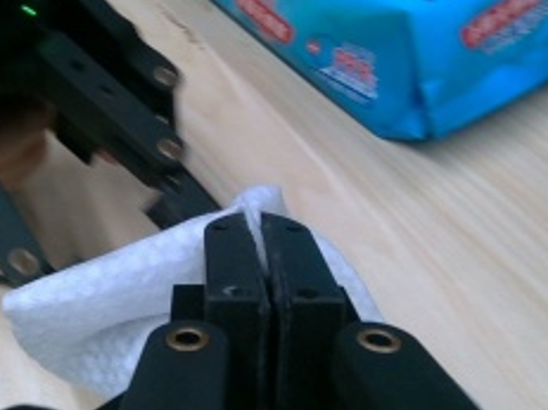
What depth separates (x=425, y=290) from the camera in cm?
19.3

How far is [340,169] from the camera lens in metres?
0.233

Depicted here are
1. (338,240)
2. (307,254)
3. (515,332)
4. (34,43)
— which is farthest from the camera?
(338,240)

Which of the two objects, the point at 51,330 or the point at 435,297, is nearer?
the point at 51,330

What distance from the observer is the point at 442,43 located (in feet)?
0.685

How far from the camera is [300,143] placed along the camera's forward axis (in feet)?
0.802

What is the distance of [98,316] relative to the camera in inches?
3.72

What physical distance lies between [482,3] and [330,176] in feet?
0.287

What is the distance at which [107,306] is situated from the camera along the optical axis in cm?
9.4

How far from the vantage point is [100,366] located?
0.103 metres

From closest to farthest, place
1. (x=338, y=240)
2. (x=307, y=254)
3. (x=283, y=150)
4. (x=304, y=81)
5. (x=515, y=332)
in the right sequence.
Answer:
1. (x=307, y=254)
2. (x=515, y=332)
3. (x=338, y=240)
4. (x=283, y=150)
5. (x=304, y=81)

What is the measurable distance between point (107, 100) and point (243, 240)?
0.073m

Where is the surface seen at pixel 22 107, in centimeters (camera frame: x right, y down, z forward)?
(-8.1, -3.2, 15.7)

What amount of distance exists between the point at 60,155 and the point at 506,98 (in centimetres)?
20.0

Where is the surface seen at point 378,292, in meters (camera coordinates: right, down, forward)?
(0.037, 0.032, 0.192)

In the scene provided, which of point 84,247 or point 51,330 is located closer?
point 51,330

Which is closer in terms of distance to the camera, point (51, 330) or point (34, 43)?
point (51, 330)

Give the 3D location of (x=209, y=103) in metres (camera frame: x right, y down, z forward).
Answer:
(-0.033, -0.052, 0.264)

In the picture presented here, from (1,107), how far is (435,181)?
172mm

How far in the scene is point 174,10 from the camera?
327mm

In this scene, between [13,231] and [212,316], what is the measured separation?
70 millimetres

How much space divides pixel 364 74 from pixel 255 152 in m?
0.059

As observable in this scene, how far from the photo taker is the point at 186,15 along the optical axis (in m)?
0.322
